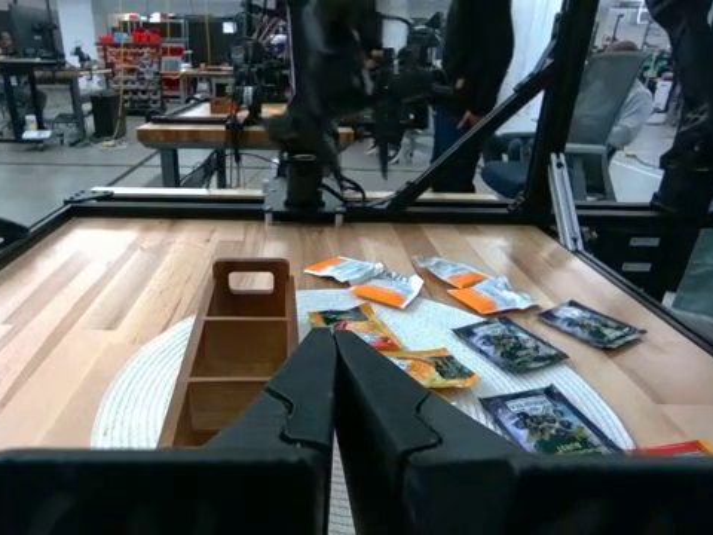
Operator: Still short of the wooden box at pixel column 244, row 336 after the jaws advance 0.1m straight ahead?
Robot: Yes
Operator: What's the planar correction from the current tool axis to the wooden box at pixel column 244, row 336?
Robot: The gripper should go 5.2cm left and 12.2cm down.
